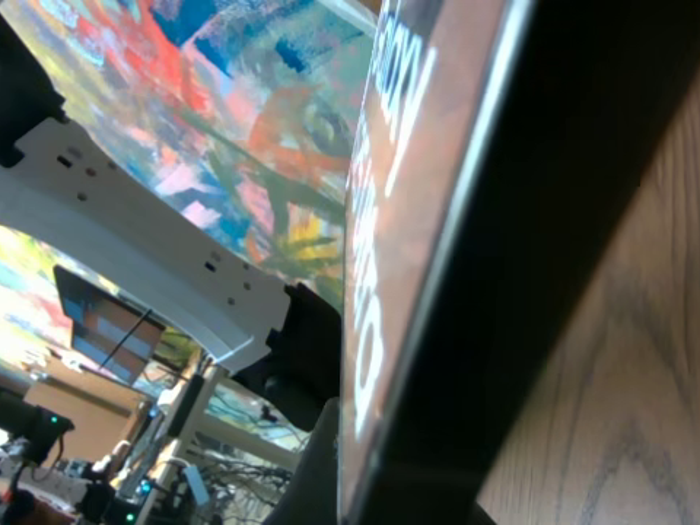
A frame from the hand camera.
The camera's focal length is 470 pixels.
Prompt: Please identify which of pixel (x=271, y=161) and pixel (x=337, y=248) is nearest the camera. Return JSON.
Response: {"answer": "pixel (x=271, y=161)"}

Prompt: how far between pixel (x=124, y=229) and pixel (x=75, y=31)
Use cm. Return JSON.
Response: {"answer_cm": 92.1}

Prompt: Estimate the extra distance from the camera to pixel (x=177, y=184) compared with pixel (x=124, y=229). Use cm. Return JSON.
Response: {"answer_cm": 99.2}

